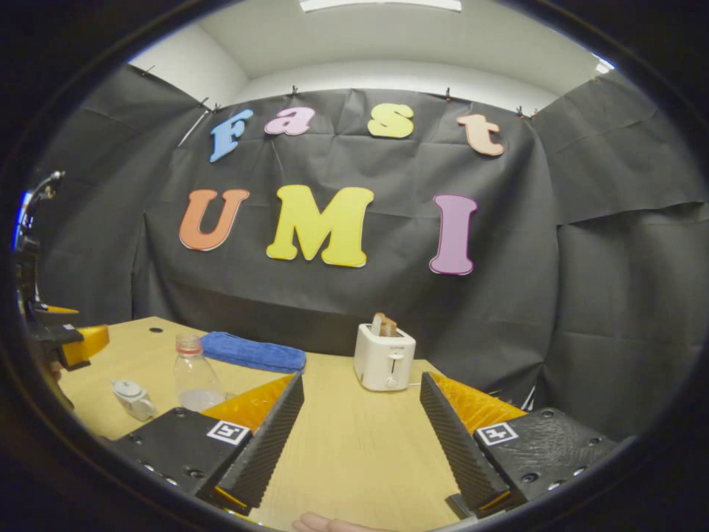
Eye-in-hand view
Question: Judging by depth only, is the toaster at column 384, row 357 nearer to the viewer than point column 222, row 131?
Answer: Yes

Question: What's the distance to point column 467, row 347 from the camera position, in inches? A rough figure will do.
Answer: Approx. 28 in

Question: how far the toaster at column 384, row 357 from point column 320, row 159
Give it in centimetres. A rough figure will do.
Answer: Approx. 84 cm

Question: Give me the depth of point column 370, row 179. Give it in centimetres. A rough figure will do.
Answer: Approx. 83 cm

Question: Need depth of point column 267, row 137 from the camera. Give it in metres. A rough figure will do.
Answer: Approx. 0.93 m

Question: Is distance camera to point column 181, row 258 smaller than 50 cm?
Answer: No

